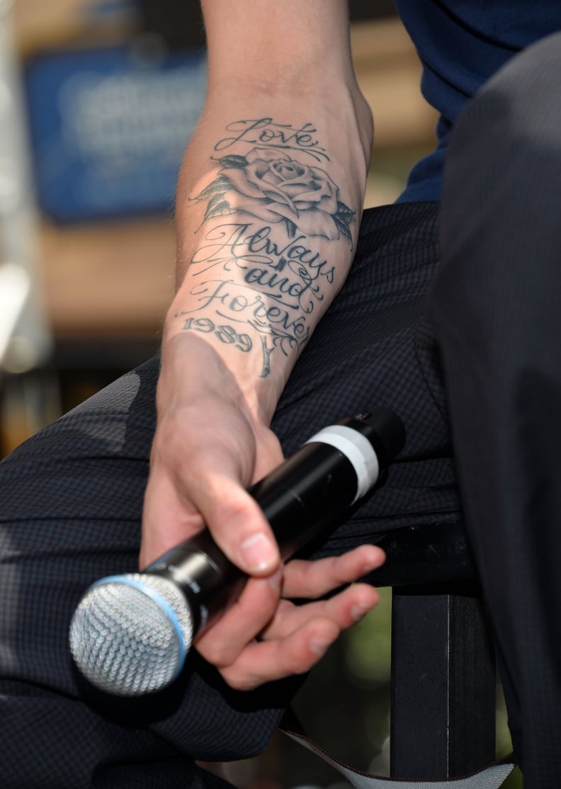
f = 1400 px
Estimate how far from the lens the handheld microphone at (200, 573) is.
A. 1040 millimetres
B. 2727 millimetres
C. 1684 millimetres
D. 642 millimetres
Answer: D.
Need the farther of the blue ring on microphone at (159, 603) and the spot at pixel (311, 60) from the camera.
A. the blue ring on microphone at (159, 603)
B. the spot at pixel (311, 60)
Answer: B.
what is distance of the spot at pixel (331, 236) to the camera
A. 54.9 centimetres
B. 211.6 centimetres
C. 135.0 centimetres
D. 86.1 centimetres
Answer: D.
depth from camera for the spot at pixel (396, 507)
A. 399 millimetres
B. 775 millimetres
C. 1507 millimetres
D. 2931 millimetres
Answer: B.
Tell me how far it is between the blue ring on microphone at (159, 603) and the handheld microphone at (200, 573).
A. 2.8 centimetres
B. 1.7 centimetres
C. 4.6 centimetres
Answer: A.
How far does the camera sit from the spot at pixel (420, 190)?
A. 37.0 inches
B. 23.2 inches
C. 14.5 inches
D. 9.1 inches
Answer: A.
